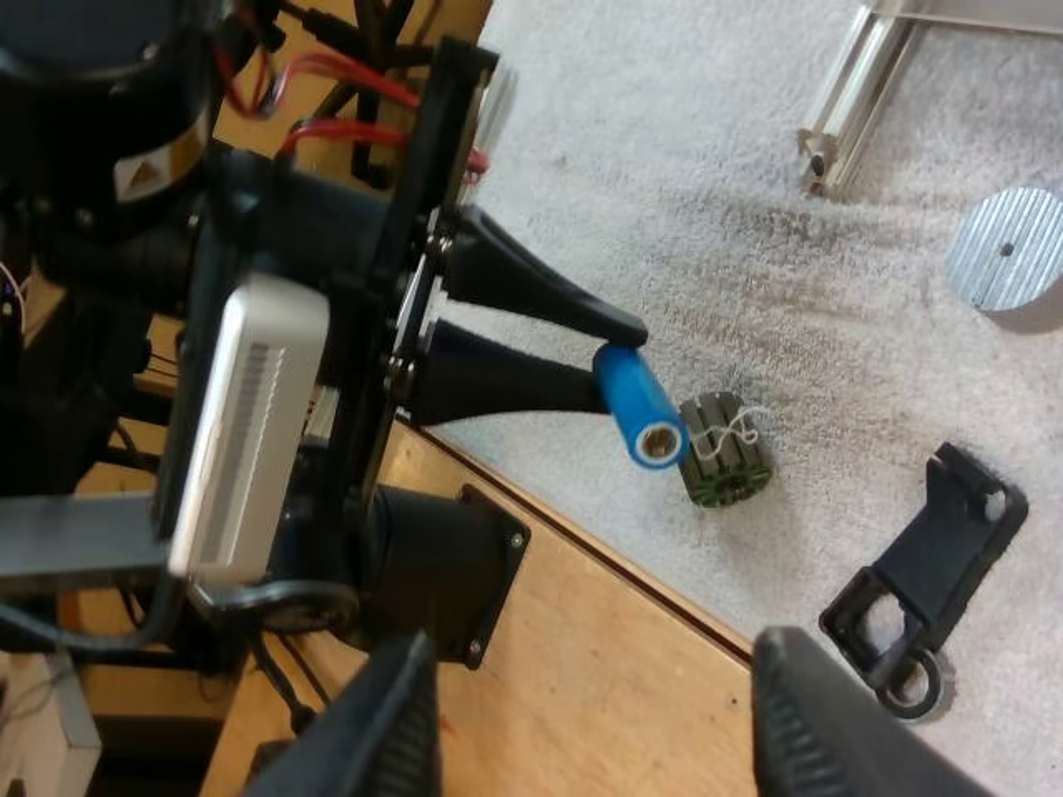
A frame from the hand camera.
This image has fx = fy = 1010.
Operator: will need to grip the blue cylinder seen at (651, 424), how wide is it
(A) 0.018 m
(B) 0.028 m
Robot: A
